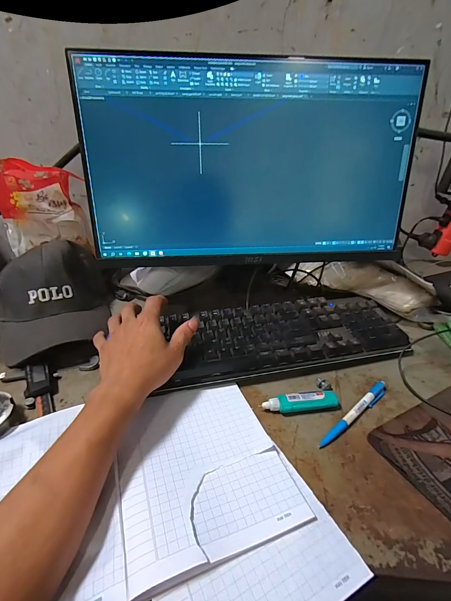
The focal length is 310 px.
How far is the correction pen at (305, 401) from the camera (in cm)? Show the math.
Opposite edges: (261, 406), (338, 398)
Actual size parallel to the image plane ≈ 9.3 cm
Size in pixels = sqrt((338 - 261)^2 + (406 - 398)^2) = 77 px
Distance = focal length * actual size / size in pixels = 310 * 9.3 / 77 = 37.4 cm
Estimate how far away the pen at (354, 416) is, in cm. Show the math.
Opposite edges: (320, 448), (385, 384)
Actual size parallel to the image plane ≈ 10.9 cm
Size in pixels = sqrt((385 - 320)^2 + (448 - 384)^2) = 91 px
Distance = focal length * actual size / size in pixels = 310 * 10.9 / 91 = 37.1 cm
